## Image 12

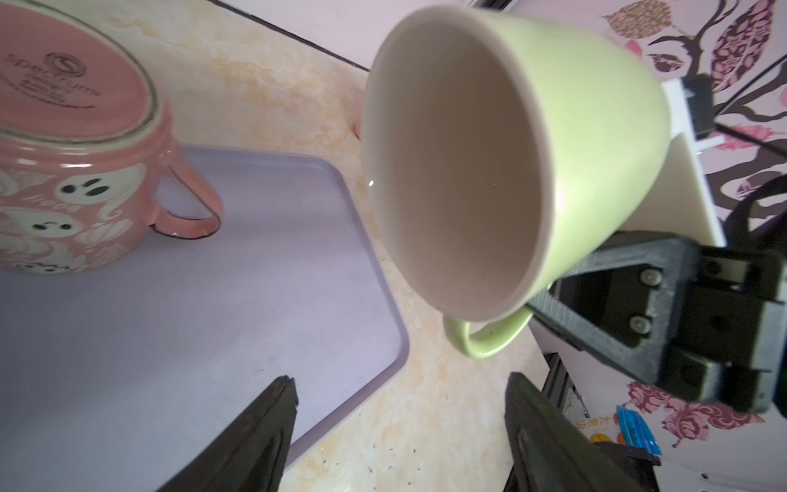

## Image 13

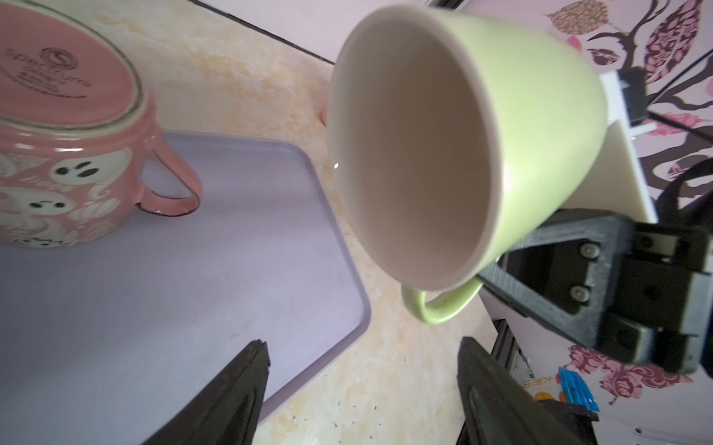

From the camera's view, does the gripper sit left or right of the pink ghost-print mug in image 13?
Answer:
right
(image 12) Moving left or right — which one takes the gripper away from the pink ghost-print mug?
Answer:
right
